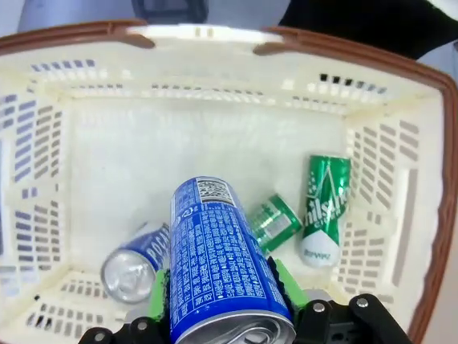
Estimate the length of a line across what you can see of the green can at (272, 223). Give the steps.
Physical size: about 4.7 cm
Edge pixels: (260, 207), (285, 240)
Apparent size = sqrt((285 - 260)^2 + (240 - 207)^2) = 41 px
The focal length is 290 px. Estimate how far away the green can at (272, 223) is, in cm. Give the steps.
Depth = focal length * physical size / apparent size = 290 * 4.7 / 41 = 33.2 cm
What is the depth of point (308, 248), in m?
0.327
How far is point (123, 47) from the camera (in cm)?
16.7
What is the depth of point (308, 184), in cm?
33.1
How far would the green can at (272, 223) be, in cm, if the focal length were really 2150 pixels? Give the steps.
Depth = focal length * physical size / apparent size = 2150 * 4.7 / 41 = 246.5 cm
